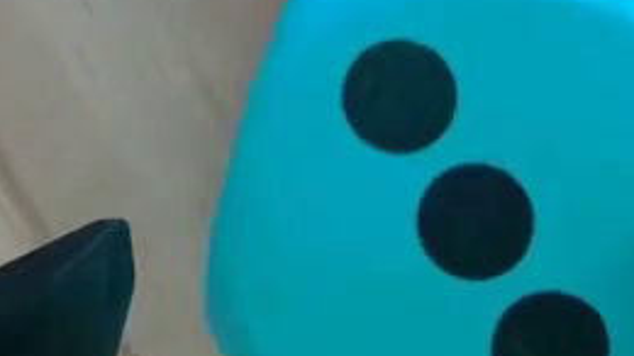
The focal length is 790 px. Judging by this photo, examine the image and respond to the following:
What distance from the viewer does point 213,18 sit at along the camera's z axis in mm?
204

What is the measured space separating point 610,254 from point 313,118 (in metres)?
0.05

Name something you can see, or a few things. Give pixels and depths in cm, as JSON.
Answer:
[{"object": "teal die", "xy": [474, 240], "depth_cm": 11.8}]

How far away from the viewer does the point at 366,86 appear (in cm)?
11.9

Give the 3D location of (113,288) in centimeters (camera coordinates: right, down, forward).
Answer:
(-2.5, 1.4, 10.3)

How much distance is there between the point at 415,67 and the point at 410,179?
17 mm

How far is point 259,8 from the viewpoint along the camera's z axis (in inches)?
7.95

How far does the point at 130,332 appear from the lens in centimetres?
21.5

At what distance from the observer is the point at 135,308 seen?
214 millimetres

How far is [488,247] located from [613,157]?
22 millimetres

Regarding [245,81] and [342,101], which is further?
[245,81]

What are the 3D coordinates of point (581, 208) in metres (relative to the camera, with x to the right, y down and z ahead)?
(0.039, 0.004, 0.115)

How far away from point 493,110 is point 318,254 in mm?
34

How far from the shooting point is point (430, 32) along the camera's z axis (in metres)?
0.12

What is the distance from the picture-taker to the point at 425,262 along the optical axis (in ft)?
0.39

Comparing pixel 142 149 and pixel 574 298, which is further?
pixel 142 149

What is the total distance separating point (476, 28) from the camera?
0.380 ft
